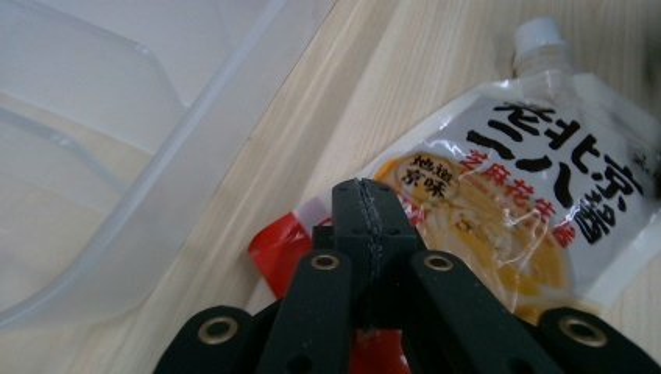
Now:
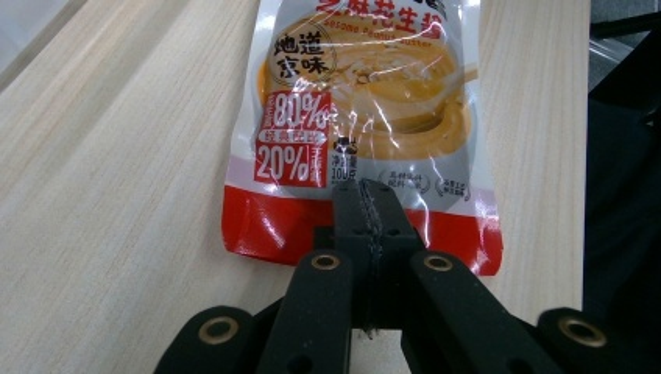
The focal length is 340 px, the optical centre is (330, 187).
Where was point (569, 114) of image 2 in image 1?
out of view
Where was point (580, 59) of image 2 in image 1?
out of view
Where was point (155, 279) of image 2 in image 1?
out of view
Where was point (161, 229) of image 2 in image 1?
out of view
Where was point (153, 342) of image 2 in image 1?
out of view
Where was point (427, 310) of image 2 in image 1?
on the gripper
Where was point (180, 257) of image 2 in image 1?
out of view
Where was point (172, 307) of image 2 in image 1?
out of view
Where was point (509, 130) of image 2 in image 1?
out of view
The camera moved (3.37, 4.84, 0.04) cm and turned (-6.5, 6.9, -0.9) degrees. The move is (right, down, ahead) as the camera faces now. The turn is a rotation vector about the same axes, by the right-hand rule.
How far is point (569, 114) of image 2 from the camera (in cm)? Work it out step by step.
Match in image 1: out of view, so can't triangulate
Depth by eye: about 14.8 cm
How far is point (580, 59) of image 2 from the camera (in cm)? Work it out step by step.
Match in image 1: out of view, so can't triangulate
Depth by eye: about 16.1 cm
